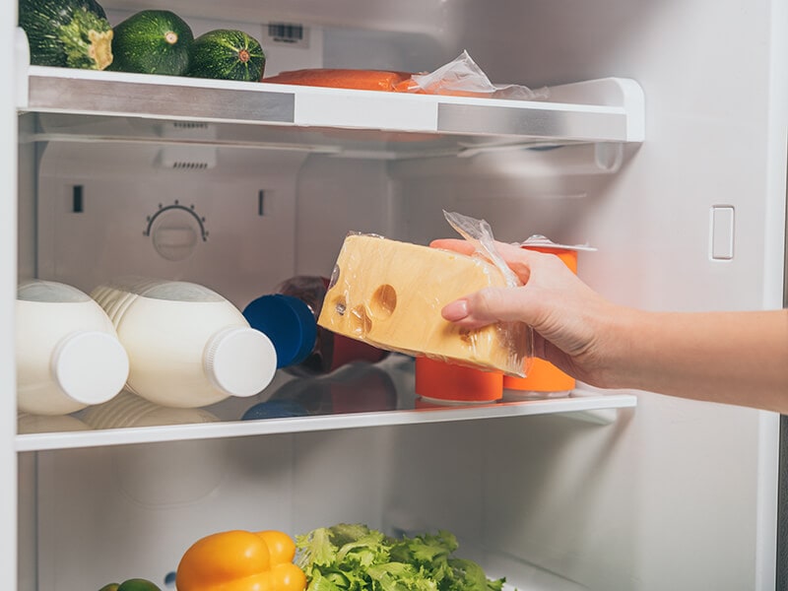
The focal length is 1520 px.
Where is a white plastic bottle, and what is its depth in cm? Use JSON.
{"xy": [185, 343], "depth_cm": 91.6}
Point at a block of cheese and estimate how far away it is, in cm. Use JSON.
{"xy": [415, 303], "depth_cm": 90.5}
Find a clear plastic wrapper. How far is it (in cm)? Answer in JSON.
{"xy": [414, 83], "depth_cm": 100.1}
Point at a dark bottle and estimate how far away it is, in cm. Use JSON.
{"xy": [304, 329], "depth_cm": 107.6}
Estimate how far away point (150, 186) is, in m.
1.150
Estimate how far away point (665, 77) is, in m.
0.998
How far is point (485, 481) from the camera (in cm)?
120.4
